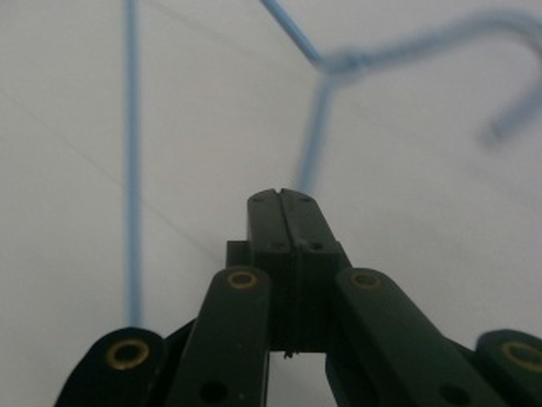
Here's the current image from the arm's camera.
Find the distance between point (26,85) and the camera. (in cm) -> 19.3 centimeters
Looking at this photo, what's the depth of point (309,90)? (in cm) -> 17.7 centimeters
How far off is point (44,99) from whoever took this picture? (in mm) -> 189 millimeters
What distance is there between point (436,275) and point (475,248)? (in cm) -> 1.9 centimeters
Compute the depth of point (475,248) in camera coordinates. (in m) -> 0.147 meters
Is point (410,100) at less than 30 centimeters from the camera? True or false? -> true
